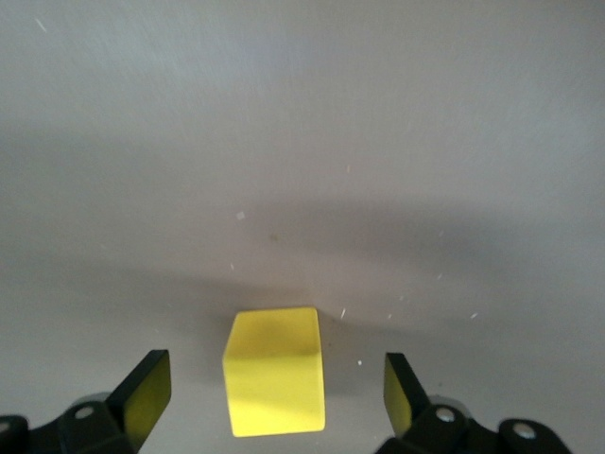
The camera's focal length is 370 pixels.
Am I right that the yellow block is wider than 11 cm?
no
